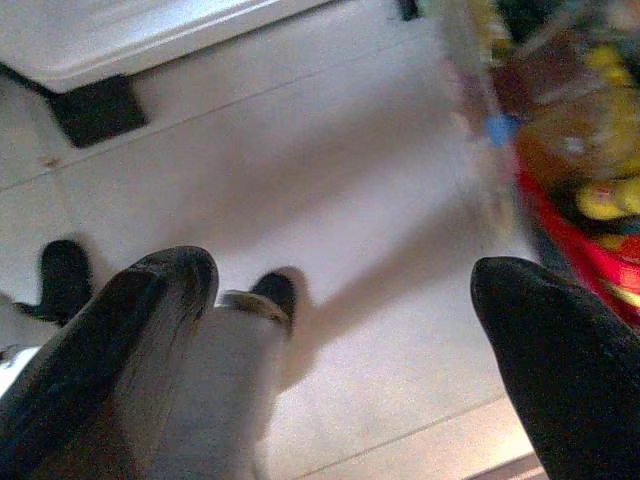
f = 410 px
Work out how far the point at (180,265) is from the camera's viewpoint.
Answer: 0.083 m or so.
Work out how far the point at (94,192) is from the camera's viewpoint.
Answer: 0.597 m or so.
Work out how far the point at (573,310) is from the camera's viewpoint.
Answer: 0.068 m or so.
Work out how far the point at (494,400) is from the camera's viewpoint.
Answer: 0.631 m or so.
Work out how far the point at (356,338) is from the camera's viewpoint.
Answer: 0.632 m or so.
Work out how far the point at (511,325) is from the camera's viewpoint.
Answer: 0.083 m or so.
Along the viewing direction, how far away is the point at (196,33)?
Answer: It's about 0.564 m away.
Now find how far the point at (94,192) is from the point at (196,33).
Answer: approx 0.274 m
